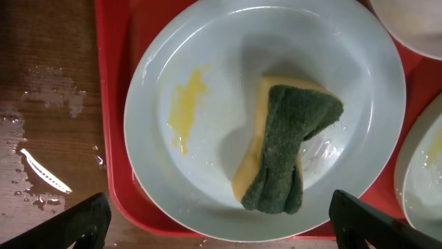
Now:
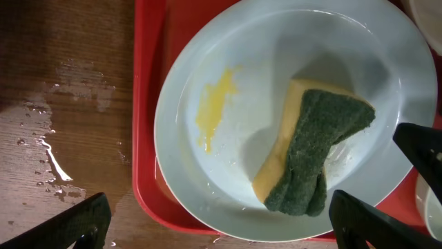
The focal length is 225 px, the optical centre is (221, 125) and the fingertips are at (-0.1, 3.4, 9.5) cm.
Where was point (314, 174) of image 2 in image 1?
[287, 171]
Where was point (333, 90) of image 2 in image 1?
[299, 85]
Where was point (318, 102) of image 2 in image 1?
[284, 97]
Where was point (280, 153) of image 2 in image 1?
[255, 151]
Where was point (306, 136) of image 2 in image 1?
[276, 133]
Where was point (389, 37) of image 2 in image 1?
[354, 32]
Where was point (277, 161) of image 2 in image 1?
[253, 160]
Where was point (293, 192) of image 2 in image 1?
[269, 190]
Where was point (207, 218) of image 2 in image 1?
[187, 221]
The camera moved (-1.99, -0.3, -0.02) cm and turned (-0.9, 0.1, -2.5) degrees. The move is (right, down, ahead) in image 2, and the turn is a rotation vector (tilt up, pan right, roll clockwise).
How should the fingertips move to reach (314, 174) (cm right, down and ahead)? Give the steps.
Match in image 1: (287, 171)
Lens distortion: small
Corrected for the turn = (287, 171) rotated by (0.9, -0.1, 2.5) degrees = (284, 170)
Disparity in x = 284 − 314 = -30 px
Pixels from centre = 284 − 221 = 63 px
Depth = (focal length × move right − pixels from centre × move ahead) ÷ disparity = (225 × (-1.99) − 63 × (-0.02)) ÷ (-30) = (-447.75 − (-1.26)) ÷ (-30) = -446.49 ÷ (-30) = 14.9 cm
Right of the camera = (x − centre x) × depth ÷ focal length = (314 − 221) × 14.9 ÷ 225 = 6.2 cm
Down from the camera = (y − centre y) × depth ÷ focal length = (174 − 125) × 14.9 ÷ 225 = 3.2 cm
From the fingertips = (right, down, depth) − fingertips = (6.2, 3.2, 14.9) − (-0.1, 3.4, 9.5) = (6.3, -0.2, 5.4) cm
Between the fingers? no
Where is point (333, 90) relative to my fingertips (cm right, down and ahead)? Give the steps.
Match in image 1: (299, 85)
Lens distortion: small
Corrected for the turn = (299, 85) rotated by (0.9, -0.1, 2.5) degrees = (301, 85)
Disparity in x = 301 − 333 = -32 px
Pixels from centre = 301 − 221 = 80 px
Depth = (focal length × move right − pixels from centre × move ahead) ÷ disparity = (225 × (-1.99) − 80 × (-0.02)) ÷ (-32) = (-447.75 − (-1.6)) ÷ (-32) = -446.15 ÷ (-32) = 13.9 cm
Right of the camera = (x − centre x) × depth ÷ focal length = (333 − 221) × 13.9 ÷ 225 = 6.9 cm
Down from the camera = (y − centre y) × depth ÷ focal length = (90 − 125) × 13.9 ÷ 225 = -2.2 cm
From the fingertips = (right, down, depth) − fingertips = (6.9, -2.2, 13.9) − (-0.1, 3.4, 9.5) = (7.0, -5.6, 4.4) cm
Between the fingers? no
